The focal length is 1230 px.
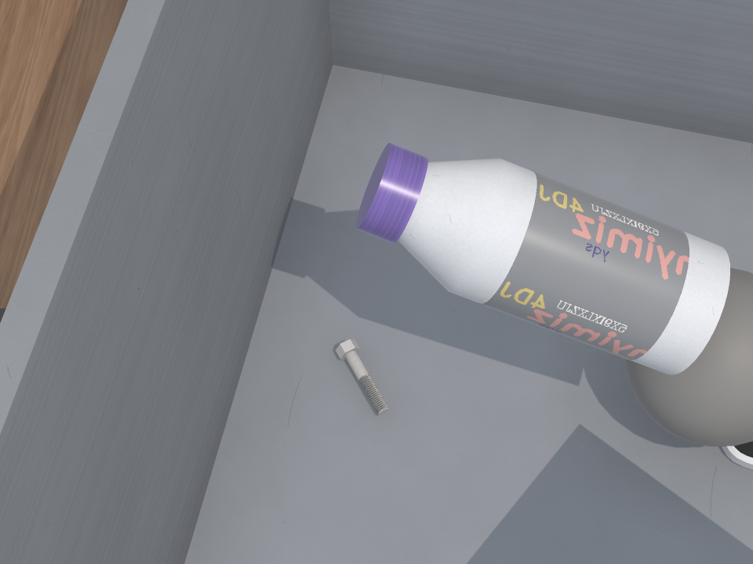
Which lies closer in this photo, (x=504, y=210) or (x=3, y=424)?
(x=3, y=424)

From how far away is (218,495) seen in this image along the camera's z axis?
472 mm

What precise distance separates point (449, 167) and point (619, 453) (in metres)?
0.151

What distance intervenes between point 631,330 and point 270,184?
0.156 m

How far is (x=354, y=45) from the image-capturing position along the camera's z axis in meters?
0.542

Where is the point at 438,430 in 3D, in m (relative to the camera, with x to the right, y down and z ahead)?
(0.024, 0.058, 0.483)

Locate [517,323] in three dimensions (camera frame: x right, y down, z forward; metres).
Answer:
(0.057, 0.017, 0.503)

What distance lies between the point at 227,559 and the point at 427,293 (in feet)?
0.440

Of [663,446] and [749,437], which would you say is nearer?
[749,437]

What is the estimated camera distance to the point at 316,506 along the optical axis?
47.0 centimetres

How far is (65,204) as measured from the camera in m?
0.279

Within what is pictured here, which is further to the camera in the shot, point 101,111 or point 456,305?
point 456,305

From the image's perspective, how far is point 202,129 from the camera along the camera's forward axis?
36.3 centimetres

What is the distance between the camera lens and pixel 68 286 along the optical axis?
278 mm

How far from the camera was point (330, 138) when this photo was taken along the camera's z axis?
21.35 inches

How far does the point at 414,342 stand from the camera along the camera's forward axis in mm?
500

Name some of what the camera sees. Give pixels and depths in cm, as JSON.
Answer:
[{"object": "bolt", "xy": [361, 374], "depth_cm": 48.7}]

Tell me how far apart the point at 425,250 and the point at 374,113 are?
16.8 centimetres
